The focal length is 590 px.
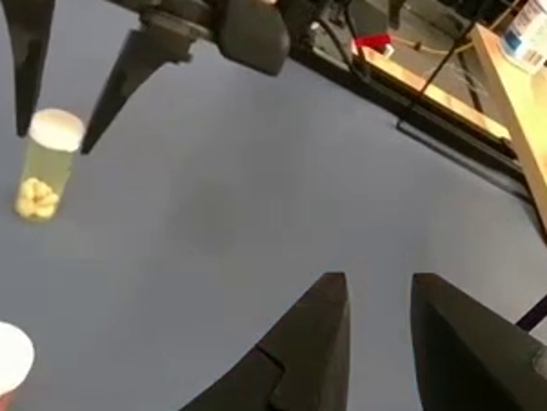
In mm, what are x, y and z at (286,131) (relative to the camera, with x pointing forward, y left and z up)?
(555, -13, 69)

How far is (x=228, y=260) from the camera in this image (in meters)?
0.393

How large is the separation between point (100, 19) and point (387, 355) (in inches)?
15.20

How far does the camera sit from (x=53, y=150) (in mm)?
313

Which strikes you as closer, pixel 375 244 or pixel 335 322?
pixel 335 322

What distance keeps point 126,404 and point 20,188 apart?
13.5 cm

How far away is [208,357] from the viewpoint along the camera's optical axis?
0.330 metres

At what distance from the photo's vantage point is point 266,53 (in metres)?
0.308

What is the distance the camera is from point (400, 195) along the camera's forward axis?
1.862ft

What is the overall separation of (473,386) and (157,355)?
0.858 ft

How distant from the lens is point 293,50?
680 mm

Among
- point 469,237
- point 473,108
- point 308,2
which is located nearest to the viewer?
point 469,237

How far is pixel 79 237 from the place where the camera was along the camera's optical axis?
1.156ft

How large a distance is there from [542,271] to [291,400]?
59.3cm

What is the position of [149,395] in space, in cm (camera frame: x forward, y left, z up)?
(29.9, 6.0, -9.3)

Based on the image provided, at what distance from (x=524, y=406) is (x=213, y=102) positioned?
488 mm

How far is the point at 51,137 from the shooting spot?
315 millimetres

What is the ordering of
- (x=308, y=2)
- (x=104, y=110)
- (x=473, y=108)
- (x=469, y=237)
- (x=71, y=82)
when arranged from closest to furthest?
1. (x=104, y=110)
2. (x=71, y=82)
3. (x=469, y=237)
4. (x=308, y=2)
5. (x=473, y=108)

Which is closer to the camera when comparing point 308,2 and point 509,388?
point 509,388

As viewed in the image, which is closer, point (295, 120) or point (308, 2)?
point (295, 120)

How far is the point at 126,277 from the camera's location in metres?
0.346

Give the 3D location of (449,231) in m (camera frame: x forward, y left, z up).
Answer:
(0.557, -0.170, -0.025)

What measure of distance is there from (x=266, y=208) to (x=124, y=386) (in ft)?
0.626
